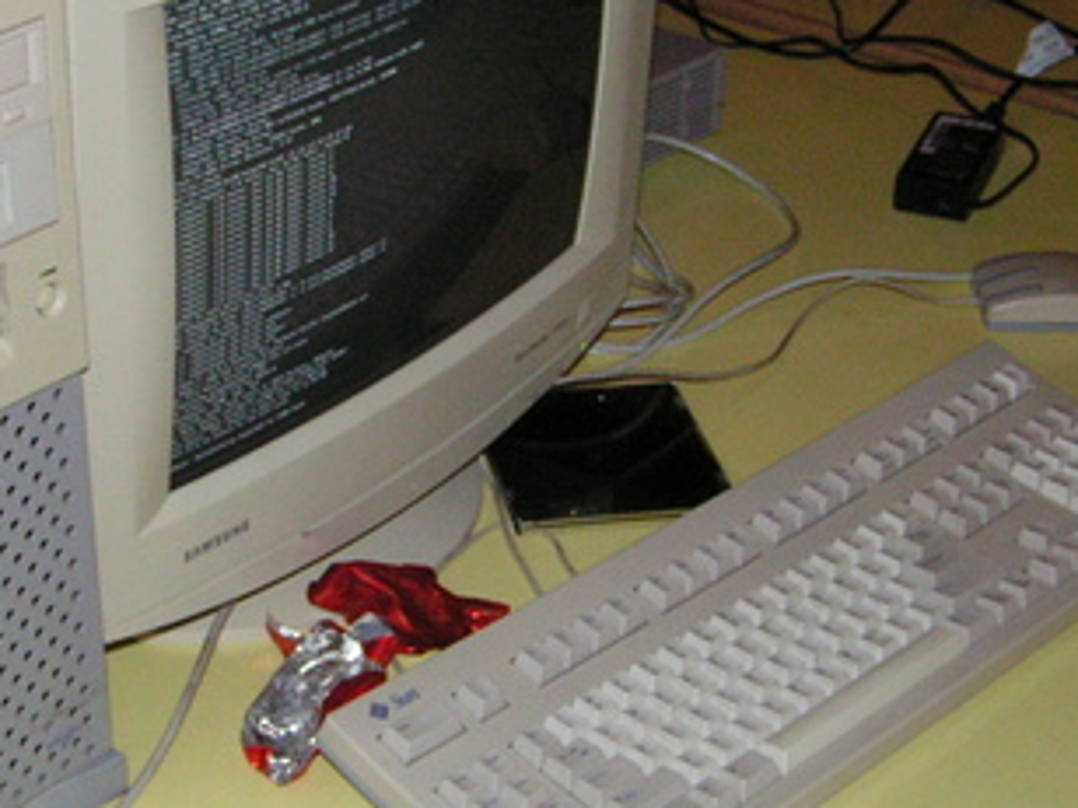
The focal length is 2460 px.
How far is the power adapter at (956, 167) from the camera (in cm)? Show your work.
Edge pixels: (969, 115), (927, 218)
Real size ≈ 7.6 cm
Apparent size = √((969 − 927)² + (218 − 115)²) = 111 px
Depth = focal length × real size ÷ apparent size = 2460 × 7.6 ÷ 111 = 168.4 cm
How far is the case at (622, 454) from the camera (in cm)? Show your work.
Edge pixels: (487, 464), (712, 448)
Real size ≈ 12.6 cm
Apparent size = √((712 − 487)² + (464 − 448)²) = 226 px
Depth = focal length × real size ÷ apparent size = 2460 × 12.6 ÷ 226 = 137.2 cm
